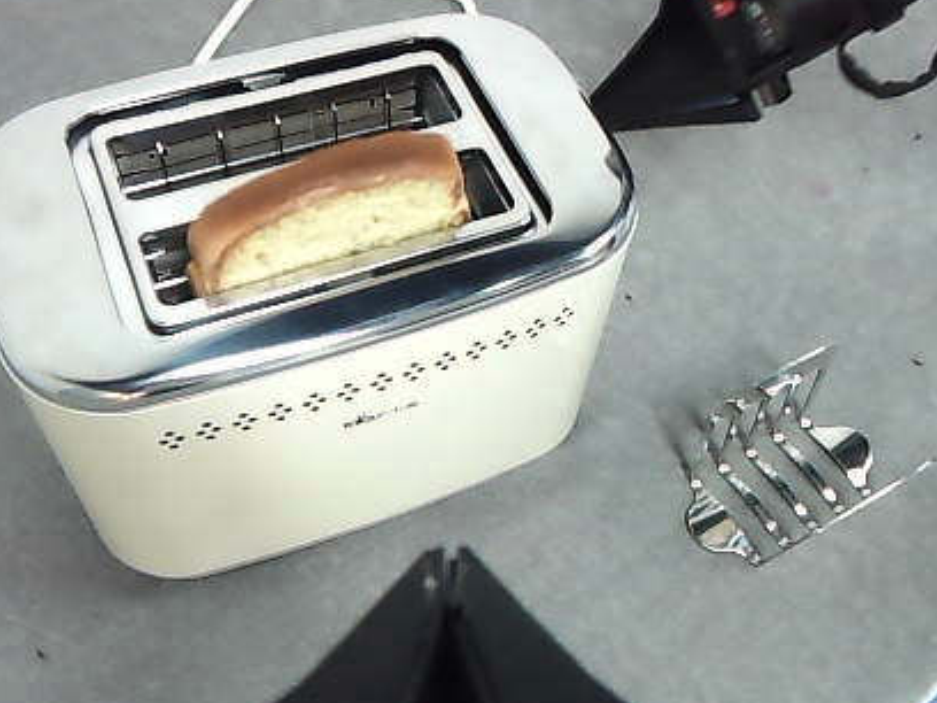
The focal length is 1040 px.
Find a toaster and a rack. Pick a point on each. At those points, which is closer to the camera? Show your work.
Toaster: pixel (341, 416), depth ≈ 39.9 cm
Rack: pixel (775, 474), depth ≈ 54.5 cm
Compare the depths: 39.9 < 54.5
Closer to the camera: toaster
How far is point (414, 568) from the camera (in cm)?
12.2
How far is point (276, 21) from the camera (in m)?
0.714
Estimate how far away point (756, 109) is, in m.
0.568
